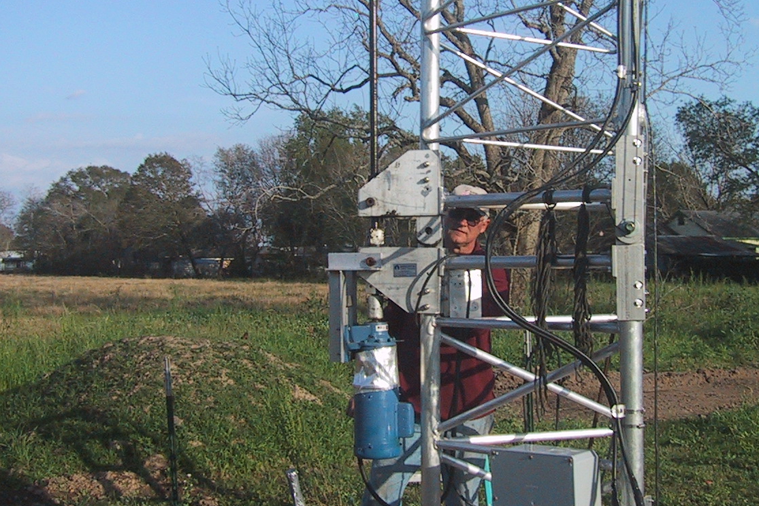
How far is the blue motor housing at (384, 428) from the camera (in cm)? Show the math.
Endpoints: (385, 389), (385, 459)
True size ≈ 33.2 cm
Apparent size = 459 - 389 = 70 px
Focal length ≈ 920 px
Distance = focal length * true size / apparent size = 920 * 33.2 / 70 = 436.3 cm
